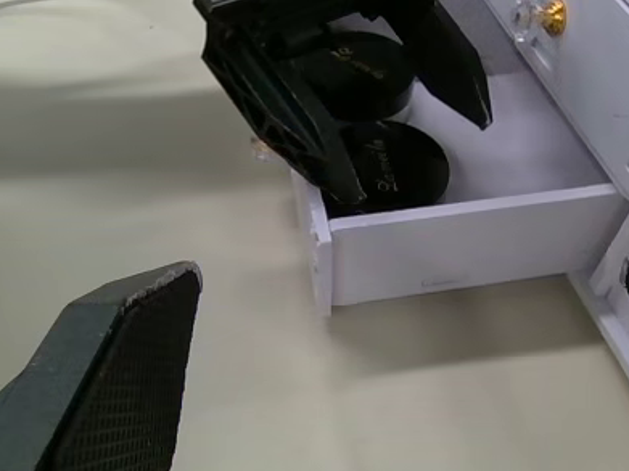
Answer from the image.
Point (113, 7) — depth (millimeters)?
379 millimeters
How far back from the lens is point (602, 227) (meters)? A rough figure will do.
0.23 meters
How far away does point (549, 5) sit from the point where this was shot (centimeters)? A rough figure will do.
23 centimeters
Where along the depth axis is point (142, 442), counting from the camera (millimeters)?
78 millimeters
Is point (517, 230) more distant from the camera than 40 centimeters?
no
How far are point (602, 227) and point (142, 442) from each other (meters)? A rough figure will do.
0.20 meters
